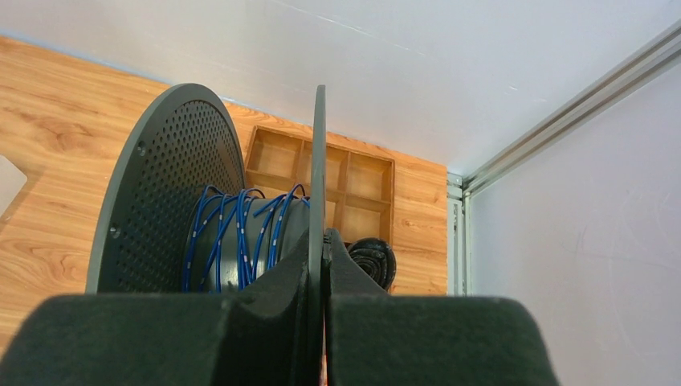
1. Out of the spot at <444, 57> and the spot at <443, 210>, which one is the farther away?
spot at <443, 210>
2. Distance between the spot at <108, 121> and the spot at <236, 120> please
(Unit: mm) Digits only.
205
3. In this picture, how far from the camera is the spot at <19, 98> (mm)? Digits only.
542
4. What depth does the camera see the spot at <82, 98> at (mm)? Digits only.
570
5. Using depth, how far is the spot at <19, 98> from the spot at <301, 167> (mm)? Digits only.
458
